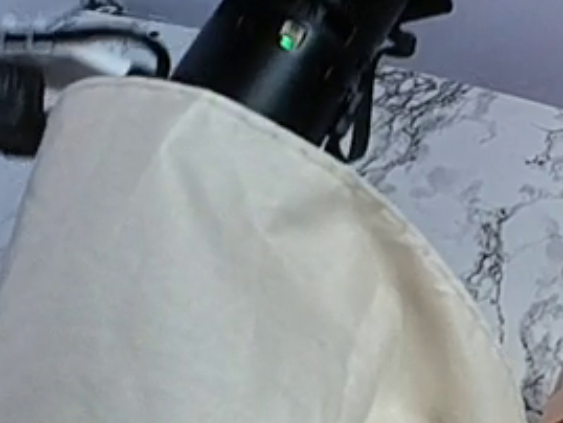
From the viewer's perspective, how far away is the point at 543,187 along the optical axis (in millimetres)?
468

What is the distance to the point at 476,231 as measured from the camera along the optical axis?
435 mm

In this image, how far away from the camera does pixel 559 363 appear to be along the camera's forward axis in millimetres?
349

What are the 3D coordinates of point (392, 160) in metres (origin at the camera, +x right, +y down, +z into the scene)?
(0.078, -0.037, 0.497)

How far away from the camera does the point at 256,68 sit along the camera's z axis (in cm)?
20.3

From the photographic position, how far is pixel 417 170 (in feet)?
1.59

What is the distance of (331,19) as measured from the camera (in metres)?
0.21

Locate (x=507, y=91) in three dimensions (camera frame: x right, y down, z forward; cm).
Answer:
(21.1, -11.6, 63.9)

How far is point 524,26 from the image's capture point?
598mm

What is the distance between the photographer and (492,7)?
1.982 ft

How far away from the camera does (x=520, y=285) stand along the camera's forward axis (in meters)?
0.40
